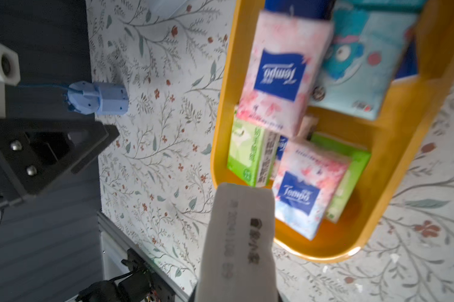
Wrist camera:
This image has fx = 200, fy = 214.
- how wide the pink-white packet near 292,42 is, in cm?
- 5.2 cm.
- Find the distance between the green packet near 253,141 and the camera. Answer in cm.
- 20.1 cm.
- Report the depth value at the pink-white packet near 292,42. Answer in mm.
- 141 mm.
